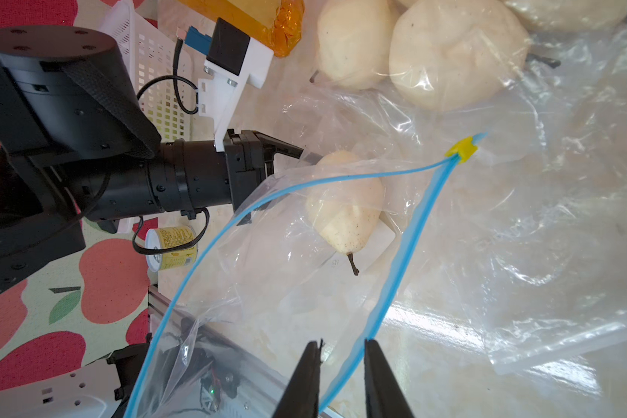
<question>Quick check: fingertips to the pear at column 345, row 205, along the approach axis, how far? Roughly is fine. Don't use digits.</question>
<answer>one hundred twenty-seven millimetres</answer>
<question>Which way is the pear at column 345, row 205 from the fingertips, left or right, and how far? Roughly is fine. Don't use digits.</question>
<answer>right by four millimetres</answer>
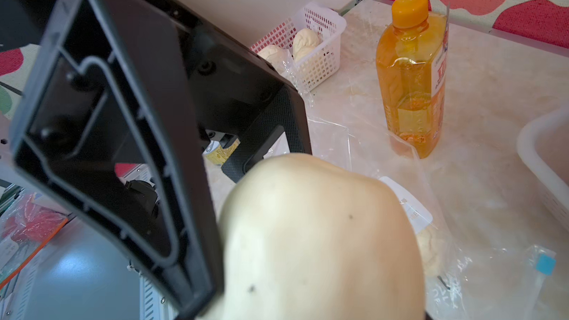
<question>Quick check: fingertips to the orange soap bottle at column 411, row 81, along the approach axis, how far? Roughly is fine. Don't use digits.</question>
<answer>two hundred eighteen millimetres</answer>
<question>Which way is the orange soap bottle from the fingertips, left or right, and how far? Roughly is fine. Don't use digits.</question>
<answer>right by one hundred twenty-eight millimetres</answer>
